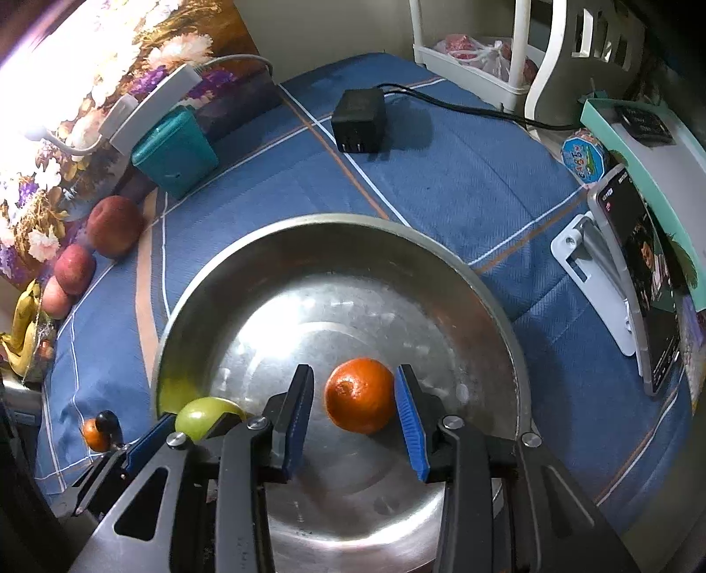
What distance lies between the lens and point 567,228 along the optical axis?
162mm

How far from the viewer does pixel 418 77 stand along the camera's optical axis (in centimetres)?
26.0

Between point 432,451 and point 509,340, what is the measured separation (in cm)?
8.0

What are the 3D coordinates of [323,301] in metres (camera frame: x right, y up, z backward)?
(-0.019, 0.001, -0.181)

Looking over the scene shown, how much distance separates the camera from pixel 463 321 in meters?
0.14

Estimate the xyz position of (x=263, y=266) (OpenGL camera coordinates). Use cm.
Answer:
(-6.1, 2.6, -17.9)

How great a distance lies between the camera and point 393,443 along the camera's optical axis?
0.14 metres

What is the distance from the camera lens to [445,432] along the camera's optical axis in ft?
0.24

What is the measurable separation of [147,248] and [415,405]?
31.0 cm

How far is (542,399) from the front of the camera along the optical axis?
0.13 metres

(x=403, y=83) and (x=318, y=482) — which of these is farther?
(x=403, y=83)

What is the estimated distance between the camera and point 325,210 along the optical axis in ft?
0.67

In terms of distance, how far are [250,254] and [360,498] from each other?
17.5 centimetres

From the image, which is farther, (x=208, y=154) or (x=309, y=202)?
(x=208, y=154)

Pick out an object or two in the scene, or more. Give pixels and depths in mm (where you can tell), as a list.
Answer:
- green fruit [201, 417]: 134 mm
- large steel bowl [336, 223]: 160 mm
- stand [597, 299]
- orange mandarin [360, 400]: 123 mm

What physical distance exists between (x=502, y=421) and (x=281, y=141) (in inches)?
12.33

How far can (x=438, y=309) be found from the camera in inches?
6.17

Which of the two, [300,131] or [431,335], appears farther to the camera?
[300,131]
